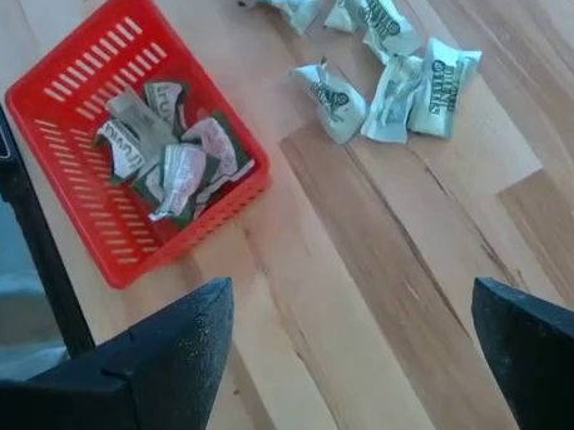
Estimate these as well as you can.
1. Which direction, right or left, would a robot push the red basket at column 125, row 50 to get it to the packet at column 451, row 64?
Right
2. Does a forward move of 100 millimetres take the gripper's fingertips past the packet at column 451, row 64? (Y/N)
N
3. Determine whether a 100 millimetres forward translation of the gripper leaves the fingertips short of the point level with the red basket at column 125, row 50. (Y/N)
Y
